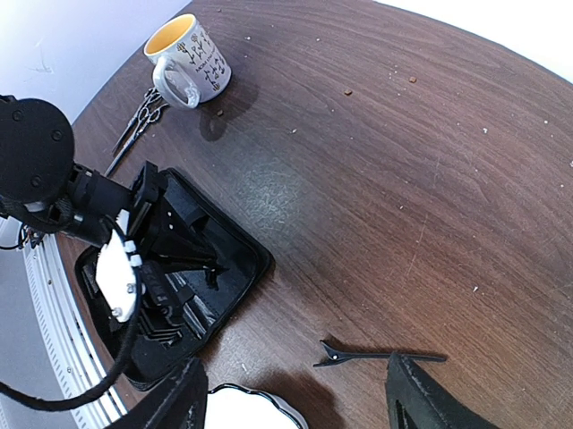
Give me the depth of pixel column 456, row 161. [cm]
Roughly 28.1cm.

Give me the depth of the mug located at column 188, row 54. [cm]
Roughly 35.4cm.

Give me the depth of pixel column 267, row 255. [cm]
Roughly 30.8cm.

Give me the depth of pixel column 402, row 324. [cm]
Roughly 24.5cm.

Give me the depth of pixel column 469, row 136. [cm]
Roughly 28.4cm.

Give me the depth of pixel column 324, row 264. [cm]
Roughly 28.9cm.

